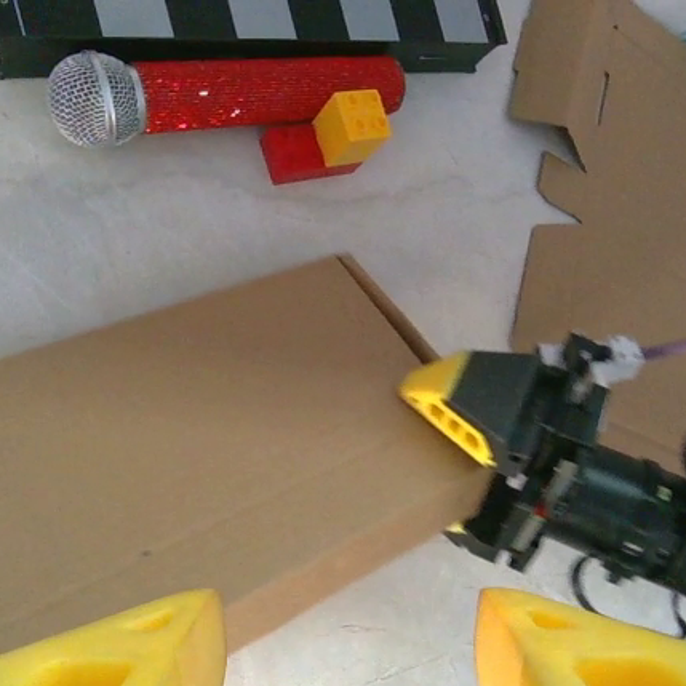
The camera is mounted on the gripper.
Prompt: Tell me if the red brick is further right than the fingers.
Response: No

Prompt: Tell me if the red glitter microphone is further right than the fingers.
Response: No

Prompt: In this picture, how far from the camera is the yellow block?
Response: Approximately 15.2 in

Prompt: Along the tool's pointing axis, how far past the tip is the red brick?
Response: Approximately 14.4 in

